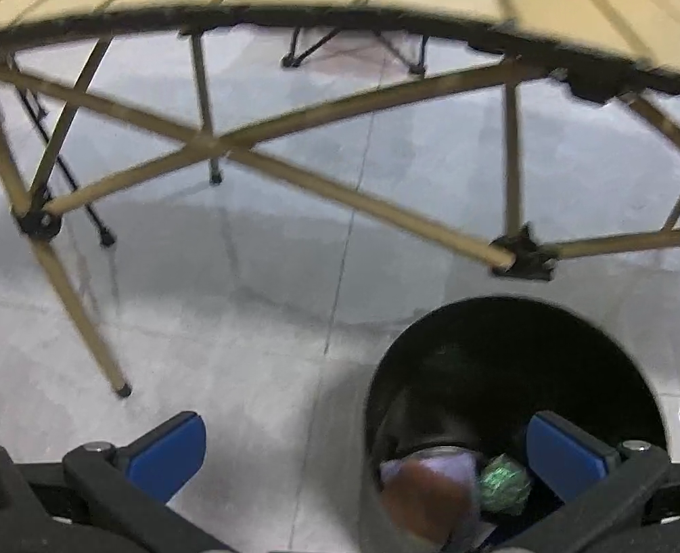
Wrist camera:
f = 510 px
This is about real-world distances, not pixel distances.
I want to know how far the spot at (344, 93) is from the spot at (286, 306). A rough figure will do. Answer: 59 cm.
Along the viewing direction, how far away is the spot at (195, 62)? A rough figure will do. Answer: 68 cm.
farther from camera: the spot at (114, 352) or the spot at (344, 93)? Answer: The spot at (344, 93).
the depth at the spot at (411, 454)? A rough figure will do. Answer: 52 cm.
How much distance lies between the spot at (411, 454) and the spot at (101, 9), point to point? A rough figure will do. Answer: 49 cm.
